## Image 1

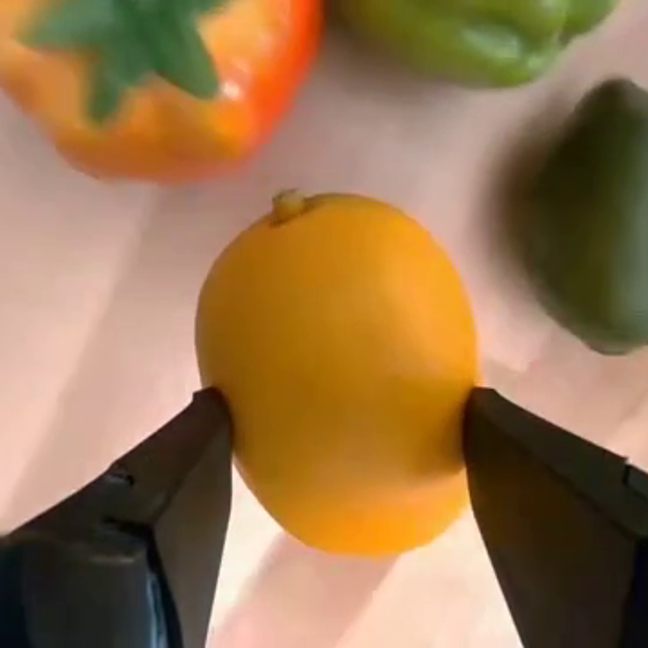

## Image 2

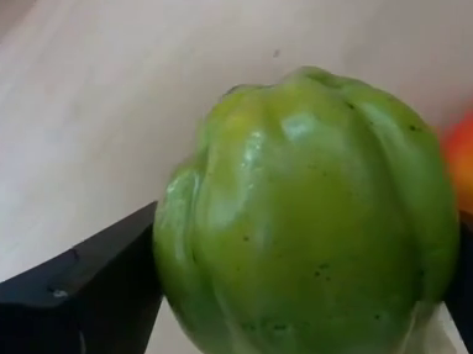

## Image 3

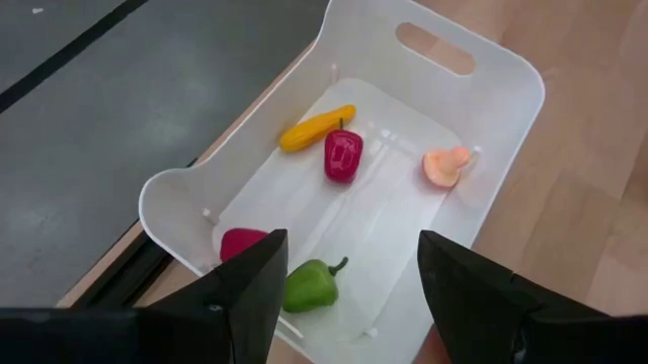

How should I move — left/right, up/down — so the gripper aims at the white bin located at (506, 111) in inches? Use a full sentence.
To point right at the white bin located at (506, 111), I need to shift 4.0 inches to the right and 1.2 inches up.
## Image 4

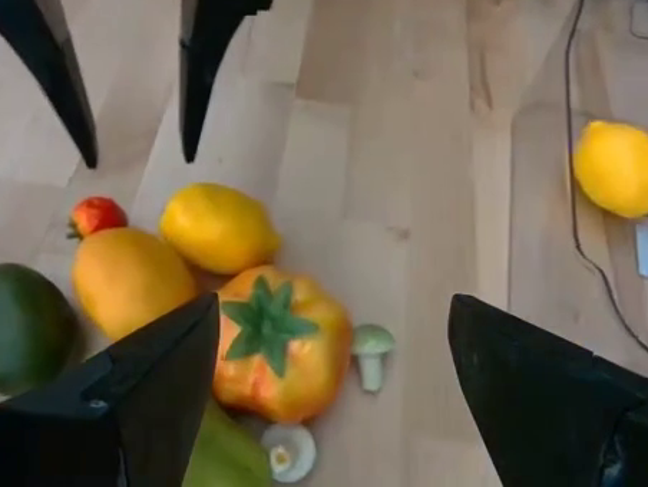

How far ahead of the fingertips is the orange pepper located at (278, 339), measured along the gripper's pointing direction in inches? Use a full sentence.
Along the tool axis, the orange pepper located at (278, 339) sits beyond the tool tip by 3.6 inches.
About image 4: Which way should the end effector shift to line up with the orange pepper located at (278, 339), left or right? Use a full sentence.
Relative to my fingers, the orange pepper located at (278, 339) is on my left.
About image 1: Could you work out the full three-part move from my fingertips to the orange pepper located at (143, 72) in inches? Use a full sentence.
I can touch the orange pepper located at (143, 72) with my fingertips by moving 1.5 inches to the left, 2.4 inches up and 1.2 inches forward.
